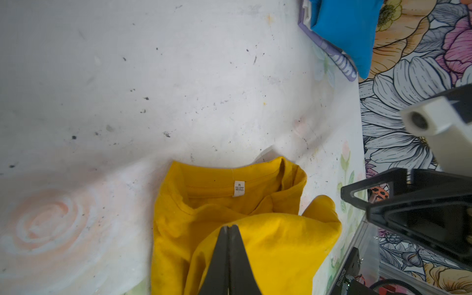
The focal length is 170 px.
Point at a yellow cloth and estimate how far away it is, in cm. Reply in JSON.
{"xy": [289, 242], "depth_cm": 14.1}
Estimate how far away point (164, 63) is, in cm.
13.8
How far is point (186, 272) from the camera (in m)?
0.140
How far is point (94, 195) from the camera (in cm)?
11.4
